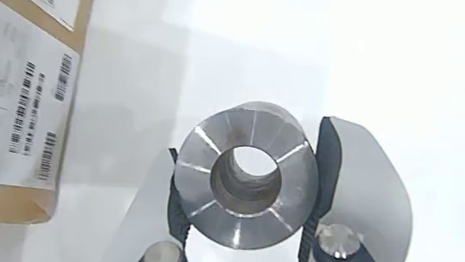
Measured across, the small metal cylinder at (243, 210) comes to 3.6 cm.
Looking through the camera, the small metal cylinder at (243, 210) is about 10.4 cm away.
